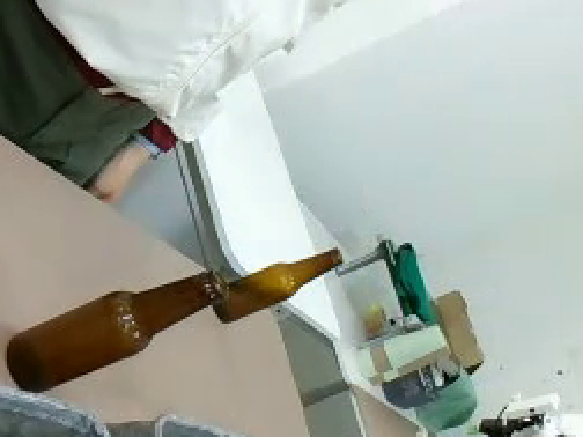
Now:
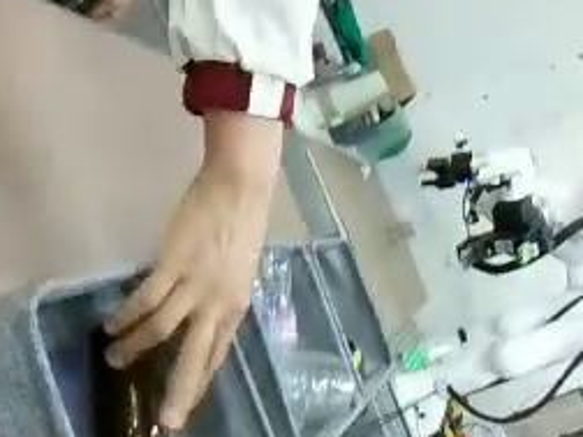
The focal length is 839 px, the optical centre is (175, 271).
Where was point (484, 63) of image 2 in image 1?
[560, 335]
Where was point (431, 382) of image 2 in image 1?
out of view
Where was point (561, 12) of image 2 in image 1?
out of view
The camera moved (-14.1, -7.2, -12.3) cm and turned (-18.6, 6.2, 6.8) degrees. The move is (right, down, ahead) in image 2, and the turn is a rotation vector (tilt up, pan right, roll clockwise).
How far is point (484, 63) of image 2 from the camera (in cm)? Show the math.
In image 1: (560, 335)
Lens distortion: too large to triangulate
Depth ≈ 345.4 cm
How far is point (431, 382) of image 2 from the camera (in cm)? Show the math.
In image 1: out of view, so can't triangulate
Depth ≈ 227.7 cm
